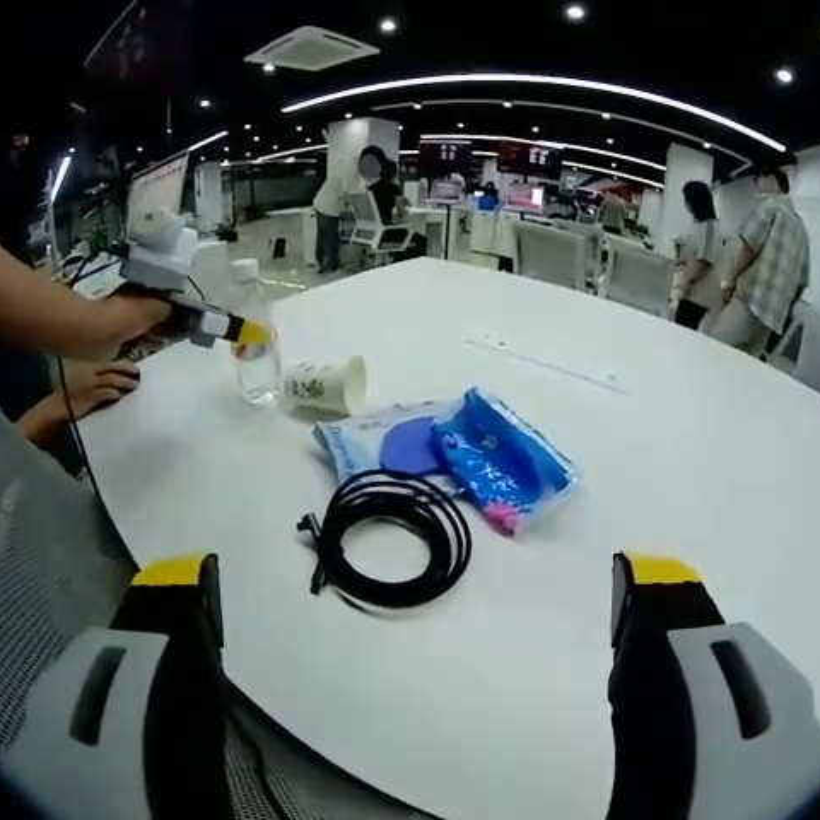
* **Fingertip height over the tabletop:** 13.3 cm
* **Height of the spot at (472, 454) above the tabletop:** 2.6 cm
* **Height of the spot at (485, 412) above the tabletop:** 5.8 cm
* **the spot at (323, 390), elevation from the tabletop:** 4.3 cm
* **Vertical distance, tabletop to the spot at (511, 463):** 3.1 cm
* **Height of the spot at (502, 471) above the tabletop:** 2.3 cm
